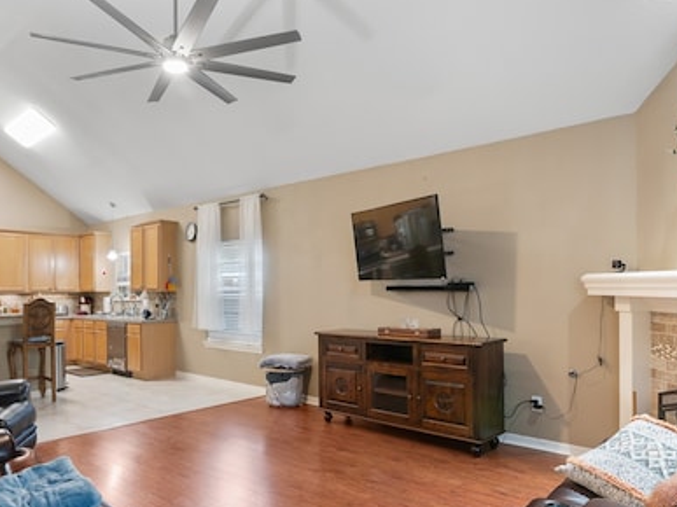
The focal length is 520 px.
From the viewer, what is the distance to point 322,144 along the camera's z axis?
17.8 ft

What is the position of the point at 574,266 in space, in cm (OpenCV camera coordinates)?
(182, 11, 429)

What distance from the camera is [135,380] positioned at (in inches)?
274

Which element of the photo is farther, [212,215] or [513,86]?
[212,215]

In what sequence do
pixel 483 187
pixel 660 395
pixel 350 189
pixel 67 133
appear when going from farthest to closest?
pixel 67 133 → pixel 350 189 → pixel 483 187 → pixel 660 395

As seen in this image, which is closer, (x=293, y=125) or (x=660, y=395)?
(x=660, y=395)

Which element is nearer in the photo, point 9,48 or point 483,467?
point 483,467

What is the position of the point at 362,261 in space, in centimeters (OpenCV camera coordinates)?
(22, 8, 508)

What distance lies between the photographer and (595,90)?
4.06 metres

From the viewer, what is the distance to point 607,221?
417 cm

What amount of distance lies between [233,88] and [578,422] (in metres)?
4.18

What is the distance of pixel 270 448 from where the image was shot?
4.17m

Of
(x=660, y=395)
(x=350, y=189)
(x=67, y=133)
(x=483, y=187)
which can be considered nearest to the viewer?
(x=660, y=395)

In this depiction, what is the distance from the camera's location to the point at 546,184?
14.6ft

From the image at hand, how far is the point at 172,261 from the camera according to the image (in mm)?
7519

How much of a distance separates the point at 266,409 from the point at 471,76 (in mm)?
3775

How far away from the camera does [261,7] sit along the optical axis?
4.06m

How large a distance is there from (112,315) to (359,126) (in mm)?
5414

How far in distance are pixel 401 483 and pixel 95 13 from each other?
461cm

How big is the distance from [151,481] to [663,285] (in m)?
3.56

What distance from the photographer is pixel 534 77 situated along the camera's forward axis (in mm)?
4095

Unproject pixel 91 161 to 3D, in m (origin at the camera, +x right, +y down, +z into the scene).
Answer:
(-3.59, -1.33, 7.20)

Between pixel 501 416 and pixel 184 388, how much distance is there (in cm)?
393
